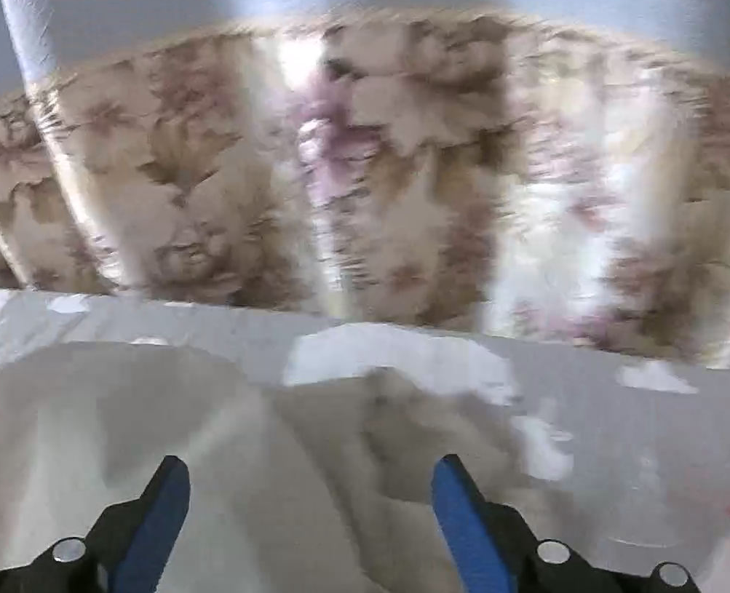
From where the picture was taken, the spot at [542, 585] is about 0.063 metres away.
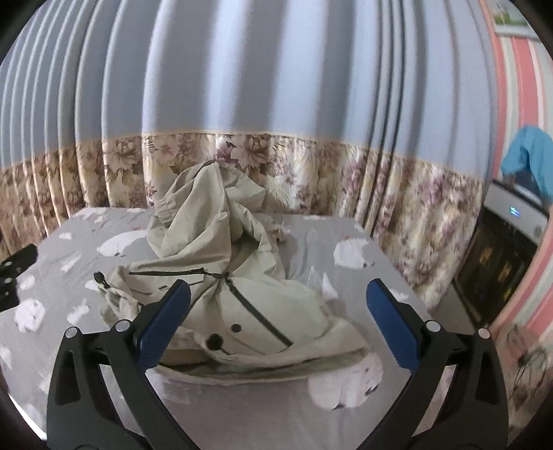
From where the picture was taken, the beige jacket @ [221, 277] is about 0.373 metres away.
